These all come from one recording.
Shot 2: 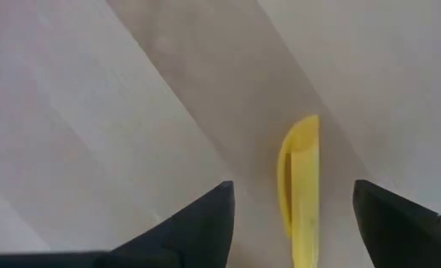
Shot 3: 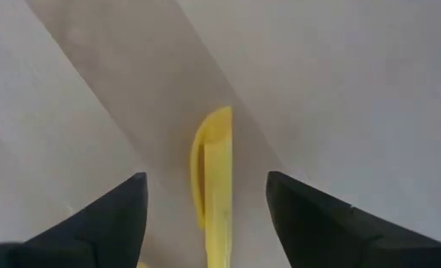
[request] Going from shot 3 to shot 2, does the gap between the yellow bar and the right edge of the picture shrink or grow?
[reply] shrink
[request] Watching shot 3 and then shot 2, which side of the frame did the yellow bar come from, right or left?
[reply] left
